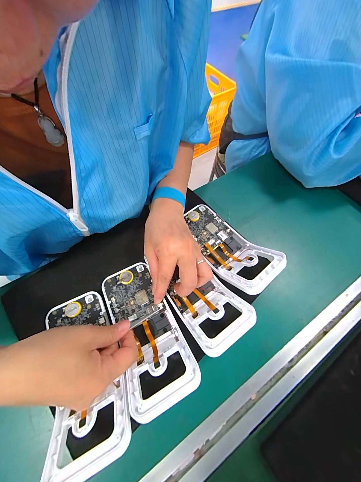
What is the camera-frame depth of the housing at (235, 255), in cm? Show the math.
Opposite edges: (184, 215), (279, 274)
Actual size across the line of sight ~ 18.1 cm
Apparent size = sqrt((279 - 184)**2 + (274 - 215)**2) = 112 px
Focal length ~ 180 px
Depth = focal length * actual size / apparent size = 180 * 18.1 / 112 = 29.1 cm
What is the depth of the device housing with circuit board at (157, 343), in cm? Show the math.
Opposite edges: (106, 277), (171, 407)
Actual size across the line of sight ~ 19.1 cm
Apparent size = sqrt((171 - 106)**2 + (407 - 277)**2) = 145 px
Depth = focal length * actual size / apparent size = 180 * 19.1 / 145 = 23.7 cm
